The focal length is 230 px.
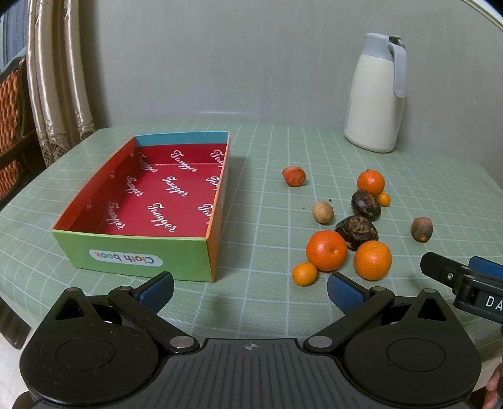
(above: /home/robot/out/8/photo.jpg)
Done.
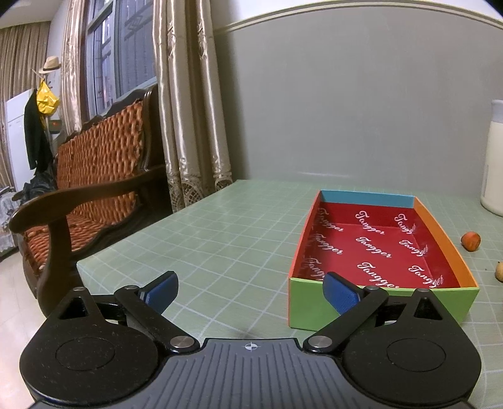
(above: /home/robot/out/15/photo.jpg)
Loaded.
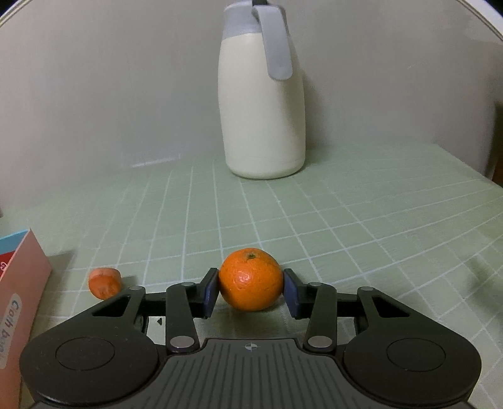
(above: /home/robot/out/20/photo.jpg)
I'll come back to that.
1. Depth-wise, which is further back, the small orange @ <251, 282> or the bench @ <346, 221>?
bench
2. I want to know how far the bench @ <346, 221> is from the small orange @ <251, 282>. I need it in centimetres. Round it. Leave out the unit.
16
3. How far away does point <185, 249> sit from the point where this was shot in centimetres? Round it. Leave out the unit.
23
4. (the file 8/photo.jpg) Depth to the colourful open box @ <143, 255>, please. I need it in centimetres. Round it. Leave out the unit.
18
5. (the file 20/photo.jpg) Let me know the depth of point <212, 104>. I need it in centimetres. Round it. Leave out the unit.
39
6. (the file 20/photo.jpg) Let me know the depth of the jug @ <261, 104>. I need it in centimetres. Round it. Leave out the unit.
28
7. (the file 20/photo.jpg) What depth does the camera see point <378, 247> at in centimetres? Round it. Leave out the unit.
20
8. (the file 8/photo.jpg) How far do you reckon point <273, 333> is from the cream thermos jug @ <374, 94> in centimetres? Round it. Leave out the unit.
47
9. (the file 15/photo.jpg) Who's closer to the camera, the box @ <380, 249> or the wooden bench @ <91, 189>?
box
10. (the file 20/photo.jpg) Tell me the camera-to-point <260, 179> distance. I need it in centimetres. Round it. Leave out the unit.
34
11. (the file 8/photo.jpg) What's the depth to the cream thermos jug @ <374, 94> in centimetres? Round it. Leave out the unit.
38
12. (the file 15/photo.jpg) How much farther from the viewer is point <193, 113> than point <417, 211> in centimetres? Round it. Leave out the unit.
38
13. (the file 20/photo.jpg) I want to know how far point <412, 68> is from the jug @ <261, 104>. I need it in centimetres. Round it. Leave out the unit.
44
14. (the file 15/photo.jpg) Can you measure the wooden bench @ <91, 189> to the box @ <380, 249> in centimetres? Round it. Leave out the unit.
69
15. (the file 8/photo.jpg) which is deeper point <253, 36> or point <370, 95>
point <253, 36>
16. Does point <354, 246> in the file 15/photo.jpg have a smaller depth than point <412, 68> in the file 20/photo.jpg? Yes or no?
Yes.
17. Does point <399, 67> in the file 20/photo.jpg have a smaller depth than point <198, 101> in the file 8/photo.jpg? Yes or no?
Yes.
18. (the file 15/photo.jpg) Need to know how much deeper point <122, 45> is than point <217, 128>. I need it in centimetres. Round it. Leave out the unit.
37
